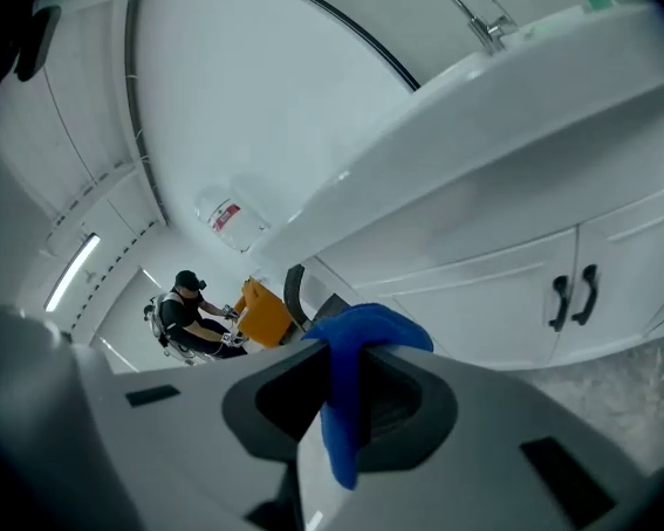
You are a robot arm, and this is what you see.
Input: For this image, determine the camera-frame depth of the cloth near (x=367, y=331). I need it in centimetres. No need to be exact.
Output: Approx. 11 centimetres.
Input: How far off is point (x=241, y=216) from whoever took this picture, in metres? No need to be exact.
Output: Approx. 1.04 metres.
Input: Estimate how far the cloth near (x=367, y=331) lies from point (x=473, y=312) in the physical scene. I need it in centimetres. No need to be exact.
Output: Approx. 22 centimetres.
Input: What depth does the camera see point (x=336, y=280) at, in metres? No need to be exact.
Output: Approx. 0.29 metres.
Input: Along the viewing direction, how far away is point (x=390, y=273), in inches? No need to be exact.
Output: Approx. 9 inches.
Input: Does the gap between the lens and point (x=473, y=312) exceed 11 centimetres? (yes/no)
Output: Yes.
